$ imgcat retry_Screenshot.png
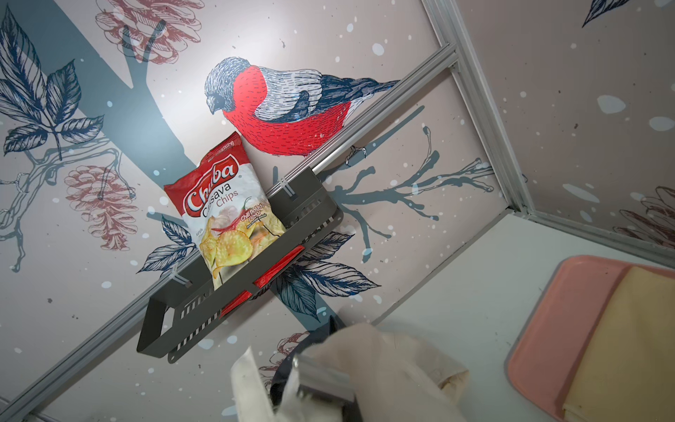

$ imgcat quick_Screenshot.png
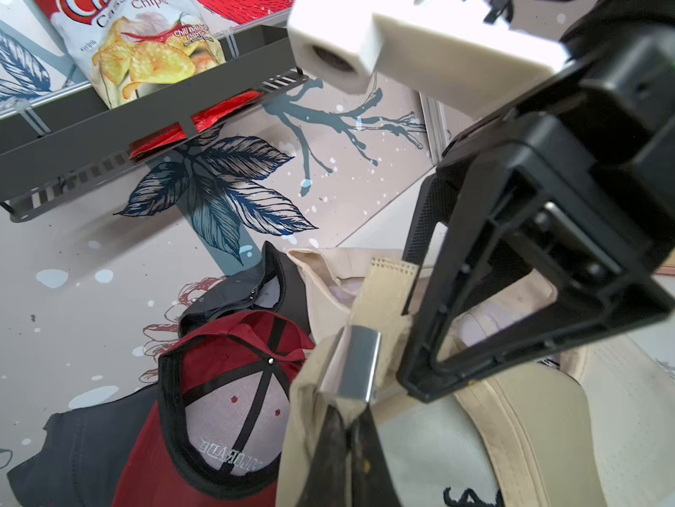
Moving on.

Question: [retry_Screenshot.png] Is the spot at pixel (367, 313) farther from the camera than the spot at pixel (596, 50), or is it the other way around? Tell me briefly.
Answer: The spot at pixel (367, 313).

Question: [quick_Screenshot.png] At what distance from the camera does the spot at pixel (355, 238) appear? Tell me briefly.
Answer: Close to 26.3 inches.

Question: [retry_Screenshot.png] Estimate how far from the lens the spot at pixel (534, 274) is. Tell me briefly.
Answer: The camera is 18.8 inches from the spot at pixel (534, 274).

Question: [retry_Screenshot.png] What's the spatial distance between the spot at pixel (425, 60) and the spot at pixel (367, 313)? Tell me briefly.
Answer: That's roughly 23.8 inches.

